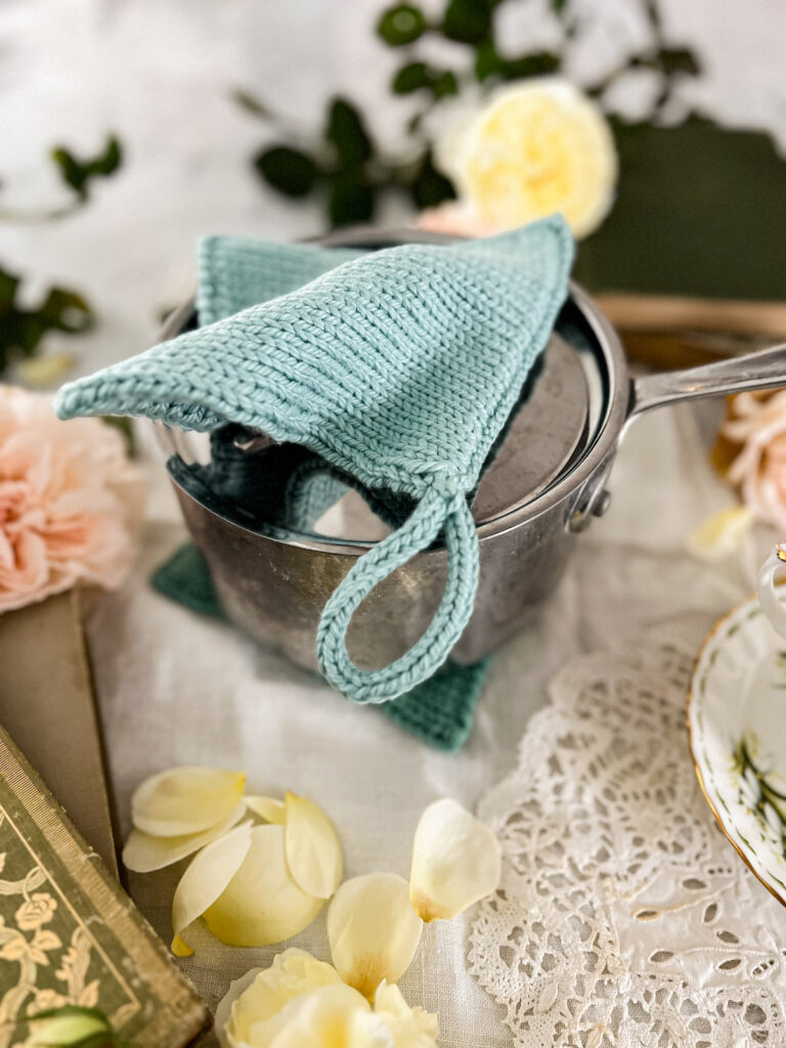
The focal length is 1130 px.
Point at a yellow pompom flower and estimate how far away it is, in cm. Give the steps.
Pixel: (533, 159)
Endpoints: (439, 159), (615, 157)
Apparent size = sqrt((615 - 439)**2 + (159 - 157)**2) = 176 px
Real size ~ 9.3 cm
Distance = focal length * real size / apparent size = 1130 * 9.3 / 176 = 59.7 cm
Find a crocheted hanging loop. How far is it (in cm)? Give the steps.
Pixel: (376, 573)
Endpoints: (346, 695), (466, 497)
Apparent size = sqrt((466 - 346)**2 + (695 - 497)**2) = 232 px
Real size ~ 7.7 cm
Distance = focal length * real size / apparent size = 1130 * 7.7 / 232 = 37.5 cm
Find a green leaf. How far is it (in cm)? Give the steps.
Pixel: (69, 1012)
Endpoints: (24, 1015), (105, 1016)
Apparent size = sqrt((105 - 24)**2 + (1016 - 1015)**2) = 81 px
Real size ~ 2.7 cm
Distance = focal length * real size / apparent size = 1130 * 2.7 / 81 = 37.7 cm
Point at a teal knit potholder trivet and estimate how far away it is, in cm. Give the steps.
Pixel: (372, 397)
Endpoints: (312, 447), (568, 233)
Apparent size = sqrt((568 - 312)**2 + (447 - 233)**2) = 334 px
Real size ~ 11.7 cm
Distance = focal length * real size / apparent size = 1130 * 11.7 / 334 = 39.6 cm
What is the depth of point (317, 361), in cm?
39.2
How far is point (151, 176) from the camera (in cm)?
73.8
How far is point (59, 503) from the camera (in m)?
0.488
